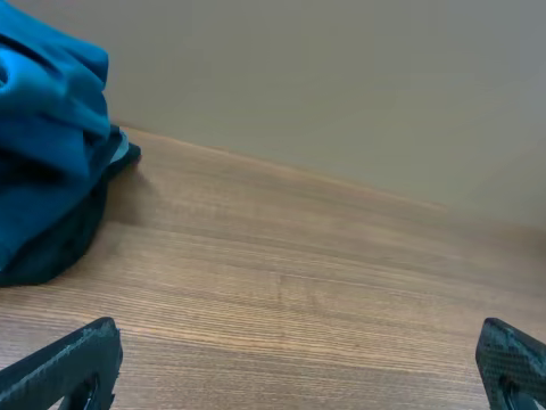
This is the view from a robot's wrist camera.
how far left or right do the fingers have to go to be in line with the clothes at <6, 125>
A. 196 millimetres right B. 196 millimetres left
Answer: B.
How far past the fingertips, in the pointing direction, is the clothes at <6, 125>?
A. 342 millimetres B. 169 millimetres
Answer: B.
